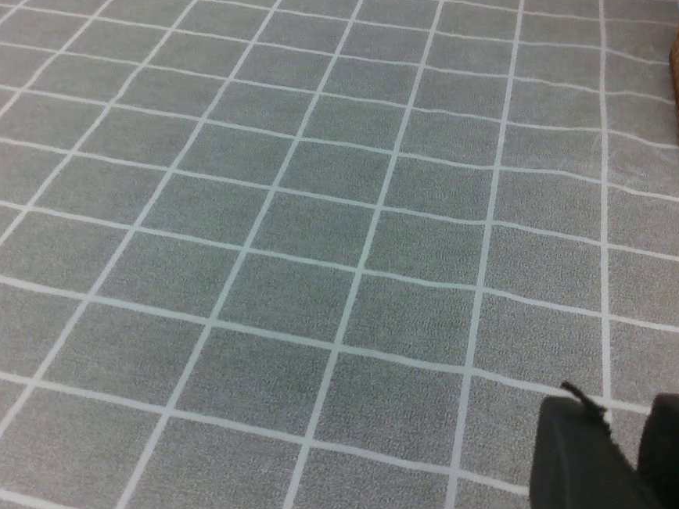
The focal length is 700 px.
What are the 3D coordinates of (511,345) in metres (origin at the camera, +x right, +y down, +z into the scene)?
(0.063, 0.034, 0.259)

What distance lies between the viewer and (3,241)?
0.29m

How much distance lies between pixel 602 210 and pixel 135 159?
8.40 inches

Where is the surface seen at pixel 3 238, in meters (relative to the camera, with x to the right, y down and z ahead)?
(-0.138, -0.006, 0.293)

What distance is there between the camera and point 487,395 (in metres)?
0.24

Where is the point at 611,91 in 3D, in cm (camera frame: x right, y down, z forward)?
(14.5, -8.7, 38.1)

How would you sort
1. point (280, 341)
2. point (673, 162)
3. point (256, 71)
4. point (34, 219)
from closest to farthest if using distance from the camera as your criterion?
point (280, 341), point (34, 219), point (673, 162), point (256, 71)

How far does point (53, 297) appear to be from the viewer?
27.1cm

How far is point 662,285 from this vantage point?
282 millimetres

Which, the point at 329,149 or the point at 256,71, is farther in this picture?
the point at 256,71

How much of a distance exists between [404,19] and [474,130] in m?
0.12

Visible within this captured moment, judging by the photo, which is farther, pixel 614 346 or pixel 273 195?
pixel 273 195

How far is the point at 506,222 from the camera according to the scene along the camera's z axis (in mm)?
306

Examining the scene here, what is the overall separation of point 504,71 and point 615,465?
0.33 meters

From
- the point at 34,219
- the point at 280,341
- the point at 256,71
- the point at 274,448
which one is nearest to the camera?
the point at 274,448

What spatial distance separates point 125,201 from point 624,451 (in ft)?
0.72

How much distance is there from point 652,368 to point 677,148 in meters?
0.14

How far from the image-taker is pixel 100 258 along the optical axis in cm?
28.7

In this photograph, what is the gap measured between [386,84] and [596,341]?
0.607 ft

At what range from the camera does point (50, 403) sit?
0.24 metres

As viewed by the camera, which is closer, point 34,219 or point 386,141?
point 34,219

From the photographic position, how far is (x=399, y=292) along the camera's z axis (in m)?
0.28

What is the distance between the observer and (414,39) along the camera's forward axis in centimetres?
41.4
